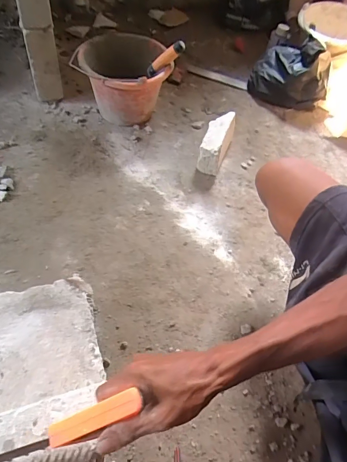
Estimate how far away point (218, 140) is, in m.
0.919
